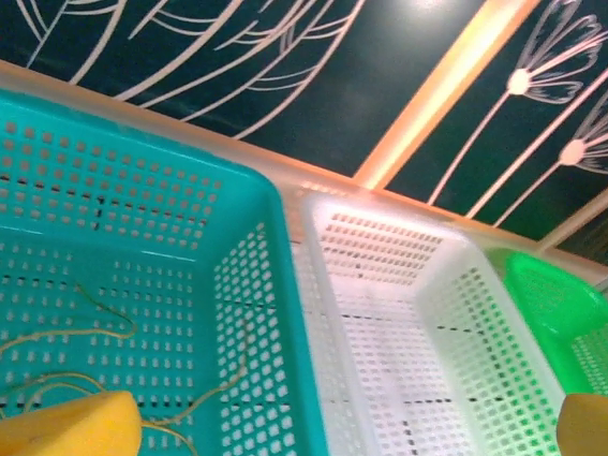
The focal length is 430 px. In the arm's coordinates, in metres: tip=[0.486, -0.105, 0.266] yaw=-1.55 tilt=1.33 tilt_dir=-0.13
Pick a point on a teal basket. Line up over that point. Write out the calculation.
Teal basket: pixel (161, 215)
Spot straight below the gripper: below the picture
Error right in the picture ≈ -0.066 m
Error up in the picture ≈ 0.254 m
Picture right, in the arm's axes = (cos(yaw), sin(yaw)) = (cos(-1.55), sin(-1.55)) = (0.021, -1.000)
Picture up, in the arm's axes = (-sin(yaw), cos(yaw)) = (1.000, 0.021)
Move = error right · picture right + error up · picture up = -0.066 · (0.021, -1.000) + 0.254 · (1.000, 0.021) = (0.253, 0.071) m
New position = tip + move = (0.486, -0.105) + (0.253, 0.071) = (0.739, -0.034) m
Distance to move = √(0.253² + 0.071²) = 0.263 m
Lined up before the move (within 0.02 m)? 0.263 ≥ 0.02, so no
